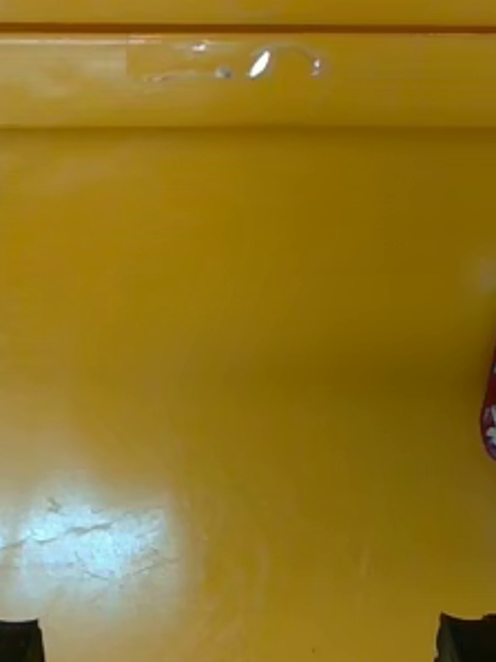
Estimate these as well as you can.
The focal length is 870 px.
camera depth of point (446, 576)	26.0cm
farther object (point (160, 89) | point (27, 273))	Point (27, 273)
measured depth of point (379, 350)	22.9cm
